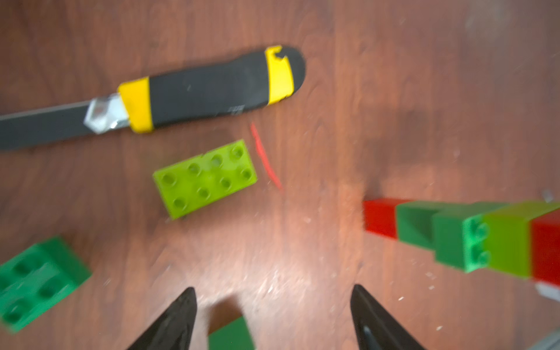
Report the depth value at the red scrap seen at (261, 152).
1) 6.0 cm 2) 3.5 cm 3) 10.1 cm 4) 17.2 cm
4) 17.2 cm
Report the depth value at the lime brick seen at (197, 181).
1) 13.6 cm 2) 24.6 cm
1) 13.6 cm
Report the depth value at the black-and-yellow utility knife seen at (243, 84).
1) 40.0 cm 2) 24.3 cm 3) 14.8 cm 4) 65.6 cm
3) 14.8 cm
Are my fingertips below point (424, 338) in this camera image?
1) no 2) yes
1) no
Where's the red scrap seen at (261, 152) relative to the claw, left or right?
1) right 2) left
2) left
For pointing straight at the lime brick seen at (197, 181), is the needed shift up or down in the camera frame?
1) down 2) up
2) up
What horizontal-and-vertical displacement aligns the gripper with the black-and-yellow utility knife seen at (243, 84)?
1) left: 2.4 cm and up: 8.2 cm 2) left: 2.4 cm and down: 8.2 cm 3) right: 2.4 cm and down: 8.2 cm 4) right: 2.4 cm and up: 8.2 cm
1) left: 2.4 cm and up: 8.2 cm
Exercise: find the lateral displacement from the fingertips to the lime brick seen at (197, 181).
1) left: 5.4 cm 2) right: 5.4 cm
1) left: 5.4 cm
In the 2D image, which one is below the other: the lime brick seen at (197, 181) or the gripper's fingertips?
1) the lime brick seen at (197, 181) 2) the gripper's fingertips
2) the gripper's fingertips
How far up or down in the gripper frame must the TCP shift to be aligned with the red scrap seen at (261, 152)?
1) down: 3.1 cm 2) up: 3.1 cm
2) up: 3.1 cm
